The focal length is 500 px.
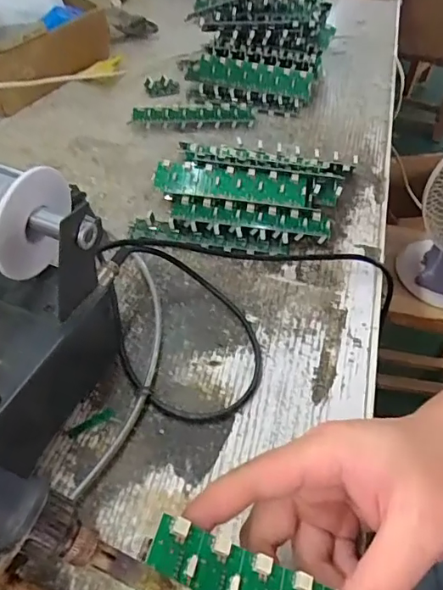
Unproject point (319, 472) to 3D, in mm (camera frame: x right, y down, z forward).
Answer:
(45, 80, 232)

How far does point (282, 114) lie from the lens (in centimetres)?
57.0

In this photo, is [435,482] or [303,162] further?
[303,162]

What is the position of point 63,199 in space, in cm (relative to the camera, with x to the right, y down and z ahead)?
(-9.2, -5.6, 28.9)

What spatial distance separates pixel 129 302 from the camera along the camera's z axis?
15.25 inches

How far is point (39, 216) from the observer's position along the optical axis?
0.904 ft

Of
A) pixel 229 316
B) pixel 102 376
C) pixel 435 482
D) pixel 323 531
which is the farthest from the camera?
pixel 229 316

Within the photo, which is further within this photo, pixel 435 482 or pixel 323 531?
pixel 323 531

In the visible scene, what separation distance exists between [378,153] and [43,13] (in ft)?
1.46

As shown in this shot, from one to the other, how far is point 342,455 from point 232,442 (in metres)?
0.10

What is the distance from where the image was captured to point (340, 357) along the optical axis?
364mm

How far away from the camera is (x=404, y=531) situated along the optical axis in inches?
8.55

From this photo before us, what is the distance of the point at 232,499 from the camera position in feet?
0.75

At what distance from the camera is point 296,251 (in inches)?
17.07

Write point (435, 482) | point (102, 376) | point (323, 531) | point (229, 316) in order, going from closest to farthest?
1. point (435, 482)
2. point (323, 531)
3. point (102, 376)
4. point (229, 316)

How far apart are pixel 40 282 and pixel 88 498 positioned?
0.13m

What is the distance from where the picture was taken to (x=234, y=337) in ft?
1.21

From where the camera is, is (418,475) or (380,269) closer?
(418,475)

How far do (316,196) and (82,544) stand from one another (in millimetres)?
360

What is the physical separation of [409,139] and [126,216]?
140.7 centimetres

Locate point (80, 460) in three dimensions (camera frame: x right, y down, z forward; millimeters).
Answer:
(-84, 98, 307)

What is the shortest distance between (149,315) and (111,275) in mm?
56

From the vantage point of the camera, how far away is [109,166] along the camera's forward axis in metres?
0.50
